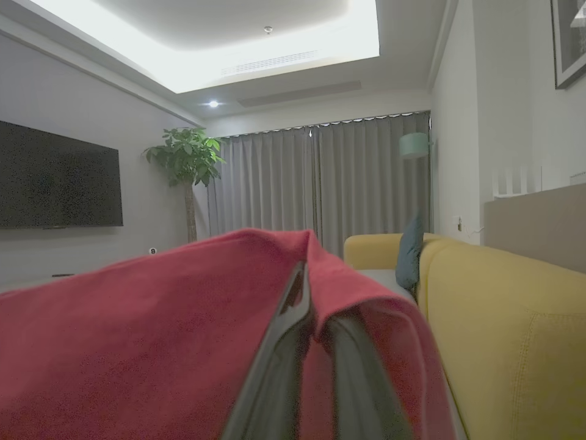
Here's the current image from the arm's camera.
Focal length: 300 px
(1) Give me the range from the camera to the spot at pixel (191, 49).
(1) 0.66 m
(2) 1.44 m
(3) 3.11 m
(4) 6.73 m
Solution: (3) 3.11 m
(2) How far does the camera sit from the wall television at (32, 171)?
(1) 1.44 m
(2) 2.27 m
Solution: (2) 2.27 m
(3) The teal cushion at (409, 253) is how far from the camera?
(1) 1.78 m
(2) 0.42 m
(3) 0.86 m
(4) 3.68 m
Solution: (1) 1.78 m
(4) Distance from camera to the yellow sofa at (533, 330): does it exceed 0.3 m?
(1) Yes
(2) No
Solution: (1) Yes
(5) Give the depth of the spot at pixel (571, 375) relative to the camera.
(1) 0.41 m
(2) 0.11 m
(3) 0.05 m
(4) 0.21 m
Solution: (1) 0.41 m
